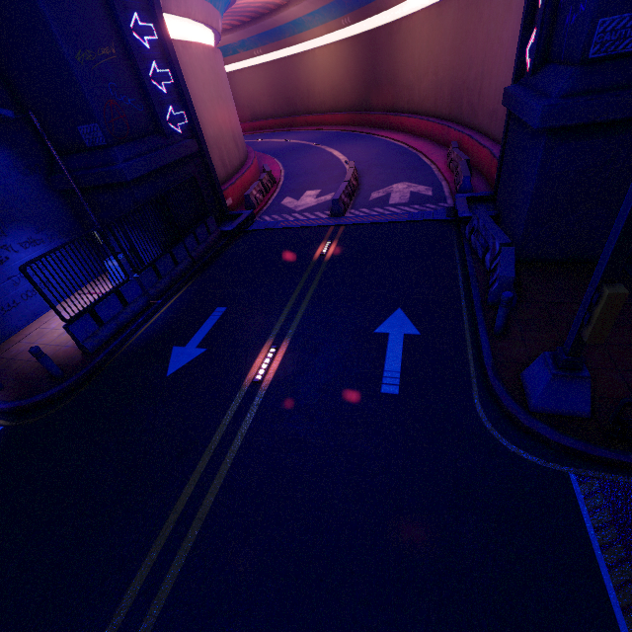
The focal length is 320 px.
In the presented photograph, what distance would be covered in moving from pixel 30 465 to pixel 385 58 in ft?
117

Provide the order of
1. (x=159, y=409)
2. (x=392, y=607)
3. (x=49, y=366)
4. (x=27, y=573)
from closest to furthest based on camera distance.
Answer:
(x=392, y=607) < (x=27, y=573) < (x=159, y=409) < (x=49, y=366)

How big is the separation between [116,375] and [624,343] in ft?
38.8

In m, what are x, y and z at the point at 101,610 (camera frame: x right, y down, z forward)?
(-3.05, 4.19, 4.49)

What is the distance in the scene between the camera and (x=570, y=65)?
7.02 meters

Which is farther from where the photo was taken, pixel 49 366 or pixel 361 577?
pixel 49 366

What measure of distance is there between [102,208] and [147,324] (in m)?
5.41

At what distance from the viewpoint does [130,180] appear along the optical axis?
422 inches

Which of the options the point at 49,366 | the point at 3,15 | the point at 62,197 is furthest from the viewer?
the point at 62,197

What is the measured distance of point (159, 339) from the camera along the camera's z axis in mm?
9500

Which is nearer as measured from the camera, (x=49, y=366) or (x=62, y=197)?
(x=49, y=366)

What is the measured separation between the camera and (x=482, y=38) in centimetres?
1594

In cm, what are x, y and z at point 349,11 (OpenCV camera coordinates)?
(304, -2800, 2905)

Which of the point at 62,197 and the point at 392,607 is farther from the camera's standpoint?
the point at 62,197

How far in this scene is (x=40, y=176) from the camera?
37.4 feet

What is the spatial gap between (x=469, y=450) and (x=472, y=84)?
2046 cm

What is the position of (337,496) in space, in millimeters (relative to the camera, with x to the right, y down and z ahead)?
(347, 2945, 5164)

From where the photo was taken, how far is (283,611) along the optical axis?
13.6 ft

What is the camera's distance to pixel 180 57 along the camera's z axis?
14492 millimetres

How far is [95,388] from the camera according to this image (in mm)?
8234

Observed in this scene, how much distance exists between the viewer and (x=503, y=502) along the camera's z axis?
4.71 m

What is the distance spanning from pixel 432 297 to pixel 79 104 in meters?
12.6

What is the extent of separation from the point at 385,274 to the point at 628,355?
599 cm
